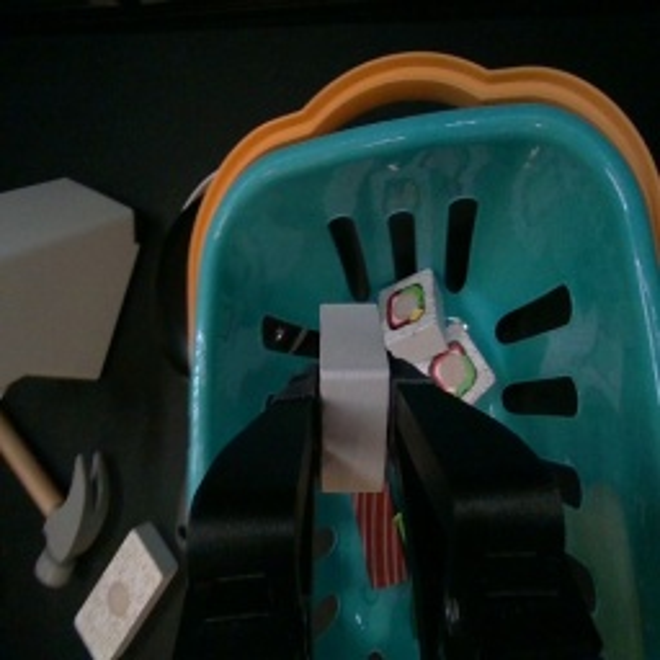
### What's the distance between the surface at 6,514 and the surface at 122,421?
Around 12.6 centimeters.

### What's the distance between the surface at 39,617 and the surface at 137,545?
Around 11.9 centimeters.

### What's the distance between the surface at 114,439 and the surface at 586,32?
Around 39.9 centimeters.

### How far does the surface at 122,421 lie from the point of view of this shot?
It's 31.8 centimeters away.

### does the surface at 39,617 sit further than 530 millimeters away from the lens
nope

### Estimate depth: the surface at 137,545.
The camera is 28.4 centimeters from the surface at 137,545.

